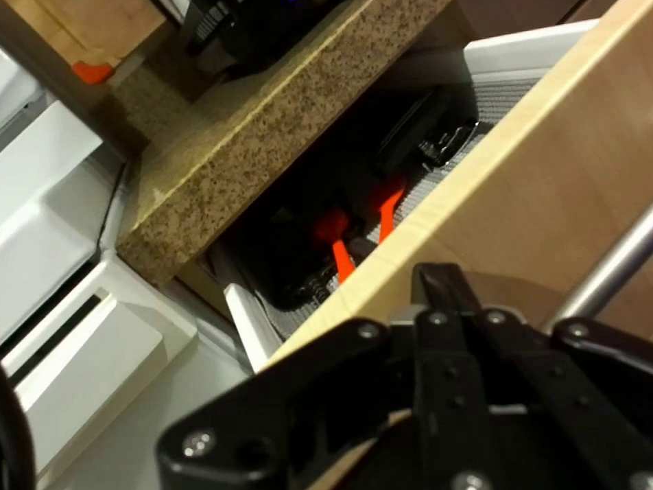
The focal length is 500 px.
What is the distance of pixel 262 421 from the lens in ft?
0.299

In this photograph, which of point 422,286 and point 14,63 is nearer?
point 422,286

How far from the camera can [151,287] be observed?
1.077 ft

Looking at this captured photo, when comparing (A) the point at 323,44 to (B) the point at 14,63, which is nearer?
(A) the point at 323,44

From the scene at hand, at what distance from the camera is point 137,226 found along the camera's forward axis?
32.0cm

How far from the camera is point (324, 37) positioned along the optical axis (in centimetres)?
35.1

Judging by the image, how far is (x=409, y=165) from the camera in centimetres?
44.5

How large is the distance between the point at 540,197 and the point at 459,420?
0.118 m

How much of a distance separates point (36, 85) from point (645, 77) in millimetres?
804

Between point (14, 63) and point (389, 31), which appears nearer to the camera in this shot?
point (389, 31)

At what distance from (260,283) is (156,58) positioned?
0.591 metres

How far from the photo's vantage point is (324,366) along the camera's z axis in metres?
0.106

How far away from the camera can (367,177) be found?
1.548ft

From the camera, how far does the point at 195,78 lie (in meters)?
0.873

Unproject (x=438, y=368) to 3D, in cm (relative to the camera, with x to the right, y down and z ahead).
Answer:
(2.2, 2.4, 9.8)

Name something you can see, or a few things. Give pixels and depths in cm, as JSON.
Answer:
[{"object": "bench", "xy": [274, 138], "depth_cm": 33.4}]

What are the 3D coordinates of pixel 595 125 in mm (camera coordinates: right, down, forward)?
(96, -43, 176)

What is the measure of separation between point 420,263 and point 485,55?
0.842 feet
